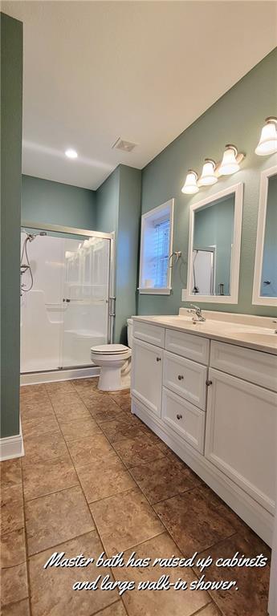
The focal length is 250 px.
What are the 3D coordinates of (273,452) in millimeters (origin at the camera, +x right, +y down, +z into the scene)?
(494, 531, 921)

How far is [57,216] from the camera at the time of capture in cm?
356

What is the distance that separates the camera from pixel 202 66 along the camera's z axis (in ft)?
5.36

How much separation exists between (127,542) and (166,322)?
107 centimetres

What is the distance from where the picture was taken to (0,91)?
1373mm

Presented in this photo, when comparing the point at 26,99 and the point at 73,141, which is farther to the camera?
the point at 73,141

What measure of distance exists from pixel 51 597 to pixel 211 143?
8.55ft

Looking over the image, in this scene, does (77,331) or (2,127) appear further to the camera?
(77,331)

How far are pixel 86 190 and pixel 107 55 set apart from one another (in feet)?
7.23

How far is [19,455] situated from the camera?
4.90 feet

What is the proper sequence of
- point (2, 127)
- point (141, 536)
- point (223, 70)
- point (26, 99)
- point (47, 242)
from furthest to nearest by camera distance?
point (47, 242), point (26, 99), point (223, 70), point (2, 127), point (141, 536)

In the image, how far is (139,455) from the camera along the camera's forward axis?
1.54 m

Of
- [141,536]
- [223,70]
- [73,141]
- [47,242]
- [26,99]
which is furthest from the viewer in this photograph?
[47,242]

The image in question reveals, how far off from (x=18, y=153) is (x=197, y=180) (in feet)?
4.40

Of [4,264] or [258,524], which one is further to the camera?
[4,264]

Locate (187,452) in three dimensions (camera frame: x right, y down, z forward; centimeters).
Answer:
(28, 82, 142)

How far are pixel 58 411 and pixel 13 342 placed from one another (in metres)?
0.88

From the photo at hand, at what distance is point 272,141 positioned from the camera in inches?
54.8

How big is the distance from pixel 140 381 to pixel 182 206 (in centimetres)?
158

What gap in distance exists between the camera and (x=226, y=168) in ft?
5.51

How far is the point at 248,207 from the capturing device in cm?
162

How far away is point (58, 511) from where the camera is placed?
1.13 m

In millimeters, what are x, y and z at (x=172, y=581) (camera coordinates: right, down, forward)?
(119, 962, 884)
